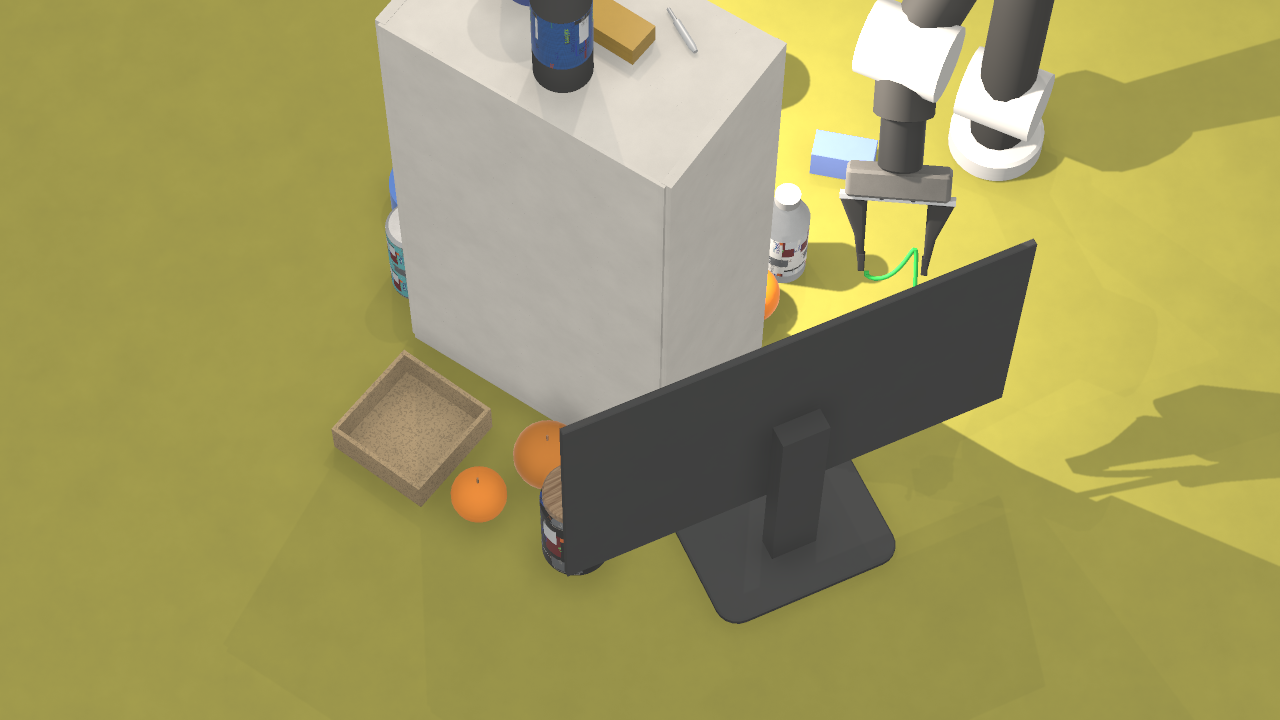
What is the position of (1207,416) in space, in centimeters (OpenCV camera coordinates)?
(65.4, 6.5, 345.8)

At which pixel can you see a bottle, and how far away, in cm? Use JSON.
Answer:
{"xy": [788, 234], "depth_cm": 344.9}

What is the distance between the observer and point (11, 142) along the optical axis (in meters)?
3.634

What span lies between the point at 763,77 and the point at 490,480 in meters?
0.646

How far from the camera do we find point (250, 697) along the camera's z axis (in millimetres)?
3282

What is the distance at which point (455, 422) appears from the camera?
3.446 metres

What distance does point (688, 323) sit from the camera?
3.162m

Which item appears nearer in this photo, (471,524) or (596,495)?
(596,495)

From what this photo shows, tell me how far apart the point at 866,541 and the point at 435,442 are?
504 mm

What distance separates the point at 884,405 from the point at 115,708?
89.9 centimetres

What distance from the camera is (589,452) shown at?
2.995m

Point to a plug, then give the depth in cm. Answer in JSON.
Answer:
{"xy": [683, 32], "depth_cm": 295.0}

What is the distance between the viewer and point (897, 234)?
140.81 inches

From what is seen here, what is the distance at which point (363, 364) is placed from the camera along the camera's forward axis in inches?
137.24

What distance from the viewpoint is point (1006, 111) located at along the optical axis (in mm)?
3510

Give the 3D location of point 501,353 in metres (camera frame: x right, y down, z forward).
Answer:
(-0.156, -0.007, 3.393)

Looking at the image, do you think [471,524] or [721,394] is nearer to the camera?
[721,394]

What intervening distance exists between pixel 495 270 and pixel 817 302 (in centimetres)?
47.0

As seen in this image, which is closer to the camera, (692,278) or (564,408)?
(692,278)
